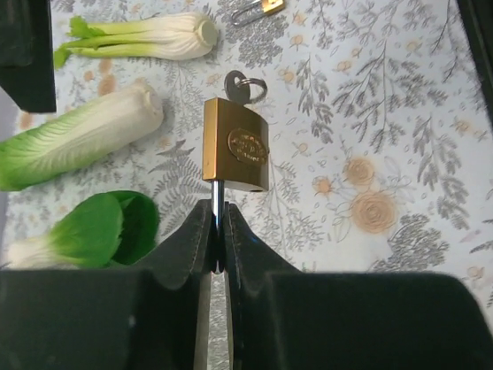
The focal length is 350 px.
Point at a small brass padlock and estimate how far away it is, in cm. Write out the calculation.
Position in the image: (234, 134)
Edge pixels: (235, 103), (235, 188)
Apparent span = 188 - 103 = 85 px
Actual span ≈ 3.3 cm
Depth = focal length * actual span / apparent span = 350 * 3.3 / 85 = 13.6 cm
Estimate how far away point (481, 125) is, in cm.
30.6
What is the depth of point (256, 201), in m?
0.39
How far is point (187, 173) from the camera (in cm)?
44.3
